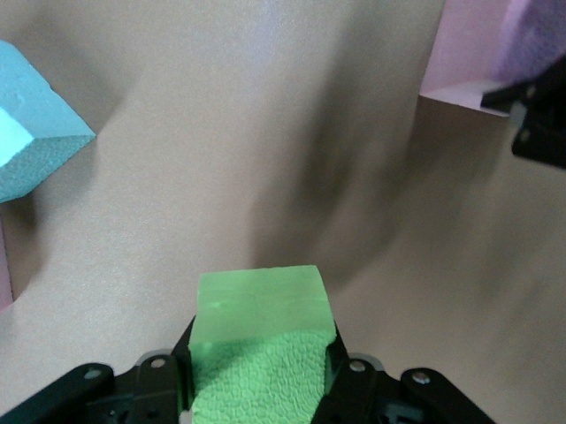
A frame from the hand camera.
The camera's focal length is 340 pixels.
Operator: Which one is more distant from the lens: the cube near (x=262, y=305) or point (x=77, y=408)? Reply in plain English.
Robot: Ranking the cube near (x=262, y=305) and point (x=77, y=408) by depth, the farther comes out as the cube near (x=262, y=305).
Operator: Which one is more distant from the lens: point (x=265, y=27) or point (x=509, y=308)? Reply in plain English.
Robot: Ranking point (x=265, y=27) and point (x=509, y=308) by depth, the farther comes out as point (x=509, y=308).
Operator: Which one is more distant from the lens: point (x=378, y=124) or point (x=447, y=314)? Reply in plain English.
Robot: Ranking point (x=378, y=124) and point (x=447, y=314) by depth, the farther comes out as point (x=447, y=314).
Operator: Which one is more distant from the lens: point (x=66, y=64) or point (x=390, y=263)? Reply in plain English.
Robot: Ranking point (x=66, y=64) and point (x=390, y=263) by depth, the farther comes out as point (x=390, y=263).
